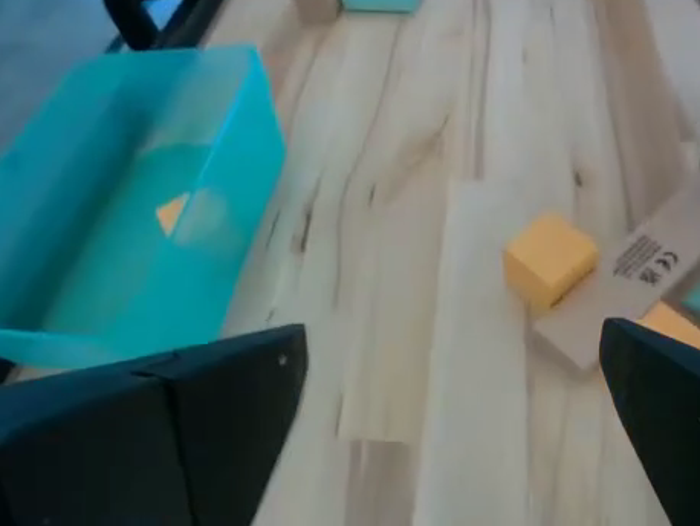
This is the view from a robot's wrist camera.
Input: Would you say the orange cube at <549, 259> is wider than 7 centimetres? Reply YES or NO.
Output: NO.
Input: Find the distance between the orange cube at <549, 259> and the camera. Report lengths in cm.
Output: That's 22.0 centimetres.
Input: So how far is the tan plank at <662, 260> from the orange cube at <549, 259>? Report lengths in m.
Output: I'd say 0.064 metres.
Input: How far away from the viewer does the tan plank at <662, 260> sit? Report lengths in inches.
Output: Its depth is about 9.4 inches.
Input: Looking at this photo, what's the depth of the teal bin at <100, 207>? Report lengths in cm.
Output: Roughly 31.3 centimetres.
